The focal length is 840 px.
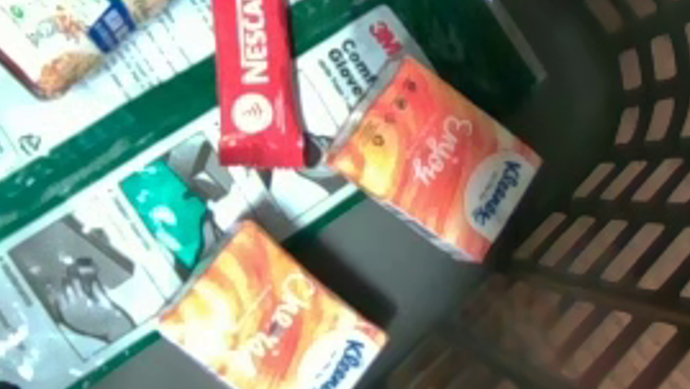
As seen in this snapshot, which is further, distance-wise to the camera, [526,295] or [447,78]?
[447,78]

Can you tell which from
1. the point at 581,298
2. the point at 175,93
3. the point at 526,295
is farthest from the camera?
the point at 175,93

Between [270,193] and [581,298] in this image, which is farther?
[270,193]

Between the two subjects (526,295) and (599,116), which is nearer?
(526,295)

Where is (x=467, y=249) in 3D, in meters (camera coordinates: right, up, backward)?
(0.049, -0.022, -0.335)

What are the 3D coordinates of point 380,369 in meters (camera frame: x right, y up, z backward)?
(0.015, -0.070, -0.341)

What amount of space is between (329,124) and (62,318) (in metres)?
0.127

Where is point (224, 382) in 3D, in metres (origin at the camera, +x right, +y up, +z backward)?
(-0.047, -0.073, -0.335)

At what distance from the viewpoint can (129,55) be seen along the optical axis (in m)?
0.331

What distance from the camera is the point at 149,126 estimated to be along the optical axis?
33.0cm

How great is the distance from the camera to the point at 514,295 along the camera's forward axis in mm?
318

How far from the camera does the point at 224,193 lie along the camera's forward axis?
336 mm

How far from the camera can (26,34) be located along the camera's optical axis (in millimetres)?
272

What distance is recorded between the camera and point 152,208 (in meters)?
0.330

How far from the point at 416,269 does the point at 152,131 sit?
12.2cm

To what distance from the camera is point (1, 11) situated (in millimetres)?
267

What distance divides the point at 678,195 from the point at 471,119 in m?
0.086

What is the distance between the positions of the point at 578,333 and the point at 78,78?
0.631 ft

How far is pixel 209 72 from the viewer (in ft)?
1.101

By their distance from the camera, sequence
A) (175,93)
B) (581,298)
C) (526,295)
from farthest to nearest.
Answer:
(175,93) > (526,295) > (581,298)

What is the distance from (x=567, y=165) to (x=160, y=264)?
0.177 m

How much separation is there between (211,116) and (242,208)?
0.039m

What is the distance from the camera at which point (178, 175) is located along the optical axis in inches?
13.06
